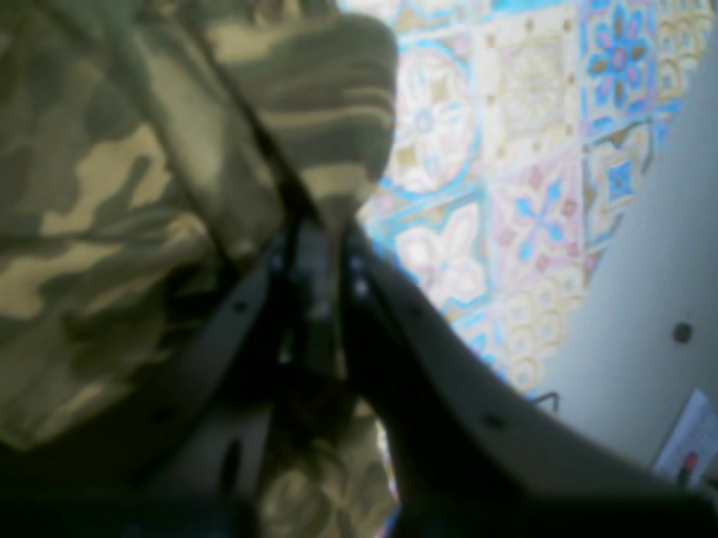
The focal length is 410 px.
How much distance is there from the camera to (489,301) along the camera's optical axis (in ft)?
0.965

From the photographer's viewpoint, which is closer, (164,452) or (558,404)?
(164,452)

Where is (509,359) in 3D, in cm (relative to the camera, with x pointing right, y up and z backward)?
(11.1, -6.8, -31.6)

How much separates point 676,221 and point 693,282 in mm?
80

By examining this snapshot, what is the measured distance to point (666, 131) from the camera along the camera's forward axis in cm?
35.5

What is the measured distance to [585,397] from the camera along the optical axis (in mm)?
376

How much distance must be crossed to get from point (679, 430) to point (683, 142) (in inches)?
12.52

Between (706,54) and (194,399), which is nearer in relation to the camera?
(194,399)

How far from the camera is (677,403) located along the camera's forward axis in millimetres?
465

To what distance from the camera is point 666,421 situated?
46.1 cm

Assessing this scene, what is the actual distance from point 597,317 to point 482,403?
34.7 cm

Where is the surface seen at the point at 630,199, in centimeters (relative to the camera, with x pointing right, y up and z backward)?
(21.7, 5.6, -34.9)

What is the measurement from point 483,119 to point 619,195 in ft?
0.511

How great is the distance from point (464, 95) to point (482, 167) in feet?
0.148

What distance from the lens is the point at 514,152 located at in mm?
278

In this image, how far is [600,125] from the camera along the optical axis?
1.026 ft

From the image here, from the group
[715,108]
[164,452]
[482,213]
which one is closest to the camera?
[164,452]

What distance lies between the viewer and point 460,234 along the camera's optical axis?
0.884ft

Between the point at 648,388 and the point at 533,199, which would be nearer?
the point at 533,199

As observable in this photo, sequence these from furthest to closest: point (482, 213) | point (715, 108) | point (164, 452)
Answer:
point (715, 108) → point (482, 213) → point (164, 452)

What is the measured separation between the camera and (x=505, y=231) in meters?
0.289

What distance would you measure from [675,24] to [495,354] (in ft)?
0.947

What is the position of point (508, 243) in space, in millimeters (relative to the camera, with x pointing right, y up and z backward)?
(102, 18, -292)
